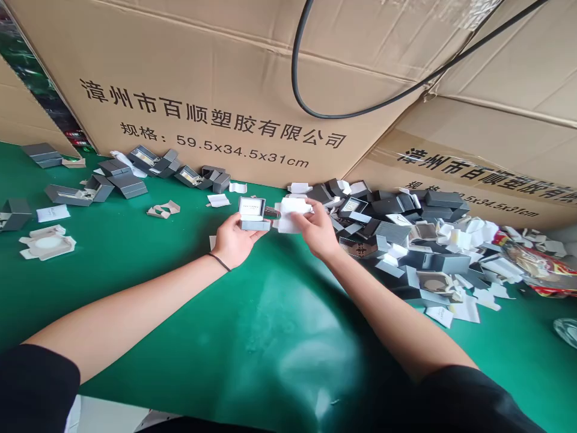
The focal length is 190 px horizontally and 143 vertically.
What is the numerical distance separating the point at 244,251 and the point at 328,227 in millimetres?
147

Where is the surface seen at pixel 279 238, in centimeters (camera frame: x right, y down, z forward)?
(-2.1, 5.8, 38.0)

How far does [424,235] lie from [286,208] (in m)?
0.320

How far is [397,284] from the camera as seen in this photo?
0.368m

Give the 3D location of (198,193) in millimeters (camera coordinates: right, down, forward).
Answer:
(-203, -68, 407)

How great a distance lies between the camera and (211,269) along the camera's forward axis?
0.861 ft

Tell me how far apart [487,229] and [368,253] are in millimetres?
239

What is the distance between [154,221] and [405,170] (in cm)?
53.4

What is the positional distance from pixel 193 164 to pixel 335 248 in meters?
0.383

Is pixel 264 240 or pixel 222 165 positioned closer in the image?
pixel 264 240

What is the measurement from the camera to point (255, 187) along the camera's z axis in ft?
1.571

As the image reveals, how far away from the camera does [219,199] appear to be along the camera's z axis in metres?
0.412

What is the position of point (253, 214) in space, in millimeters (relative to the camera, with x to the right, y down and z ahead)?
(-64, -5, 339)

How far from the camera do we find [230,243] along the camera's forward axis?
0.281 metres

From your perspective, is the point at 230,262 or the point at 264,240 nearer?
the point at 230,262

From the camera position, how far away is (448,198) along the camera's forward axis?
450 mm

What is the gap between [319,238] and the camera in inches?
12.19

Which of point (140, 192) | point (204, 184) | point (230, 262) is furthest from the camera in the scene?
point (204, 184)

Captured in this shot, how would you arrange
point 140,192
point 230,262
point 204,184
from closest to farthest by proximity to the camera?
point 230,262 < point 140,192 < point 204,184

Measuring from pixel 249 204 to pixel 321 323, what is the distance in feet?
0.894

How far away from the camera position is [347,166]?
460 millimetres

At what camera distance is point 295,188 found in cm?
48.4
